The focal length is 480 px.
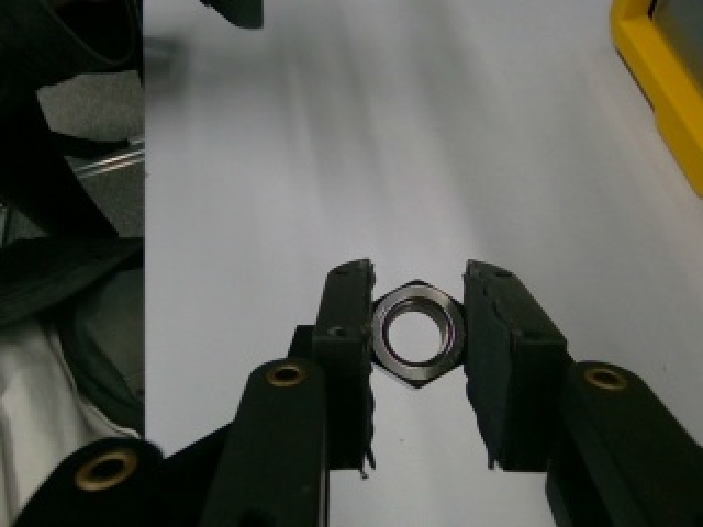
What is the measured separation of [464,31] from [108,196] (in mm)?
1091

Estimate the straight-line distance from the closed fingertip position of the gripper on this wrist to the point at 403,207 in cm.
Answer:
17.0

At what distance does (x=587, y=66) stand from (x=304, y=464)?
0.32 m

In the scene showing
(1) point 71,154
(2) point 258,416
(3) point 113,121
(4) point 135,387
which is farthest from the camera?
(3) point 113,121

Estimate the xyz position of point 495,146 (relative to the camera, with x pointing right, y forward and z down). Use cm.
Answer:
(8.6, 28.1, -7.0)

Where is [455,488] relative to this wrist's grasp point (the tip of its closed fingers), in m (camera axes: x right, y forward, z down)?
(0.033, 0.097, 0.093)

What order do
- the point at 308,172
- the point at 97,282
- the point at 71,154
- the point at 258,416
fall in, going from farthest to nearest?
the point at 71,154 → the point at 97,282 → the point at 308,172 → the point at 258,416

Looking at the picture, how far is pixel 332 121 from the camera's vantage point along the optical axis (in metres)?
0.32

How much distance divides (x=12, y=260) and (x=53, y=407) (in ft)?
0.59

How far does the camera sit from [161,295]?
283 millimetres

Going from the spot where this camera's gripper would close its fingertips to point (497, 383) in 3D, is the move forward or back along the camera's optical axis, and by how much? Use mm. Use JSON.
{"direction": "back", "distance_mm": 34}

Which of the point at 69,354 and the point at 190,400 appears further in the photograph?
the point at 69,354

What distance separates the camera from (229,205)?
0.30 m

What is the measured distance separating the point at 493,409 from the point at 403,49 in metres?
0.30

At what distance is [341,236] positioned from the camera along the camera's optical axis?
0.28 m

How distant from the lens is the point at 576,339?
0.22m

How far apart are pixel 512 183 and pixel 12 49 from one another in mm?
311

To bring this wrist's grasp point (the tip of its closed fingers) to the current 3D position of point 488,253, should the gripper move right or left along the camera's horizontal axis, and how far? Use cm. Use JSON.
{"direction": "right", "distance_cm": 6.0}

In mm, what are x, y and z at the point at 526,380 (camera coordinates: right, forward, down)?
(27, 72, 18)

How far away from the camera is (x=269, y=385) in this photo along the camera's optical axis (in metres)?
0.07

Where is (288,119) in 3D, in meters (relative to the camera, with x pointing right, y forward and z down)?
(-0.042, 0.324, -0.097)

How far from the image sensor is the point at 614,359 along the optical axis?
0.22 meters

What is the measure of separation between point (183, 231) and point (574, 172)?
0.23 m

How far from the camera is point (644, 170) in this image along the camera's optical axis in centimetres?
25.3

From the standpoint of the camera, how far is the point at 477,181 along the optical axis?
273 mm

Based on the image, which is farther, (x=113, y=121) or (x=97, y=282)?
(x=113, y=121)

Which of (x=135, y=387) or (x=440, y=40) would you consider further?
(x=135, y=387)
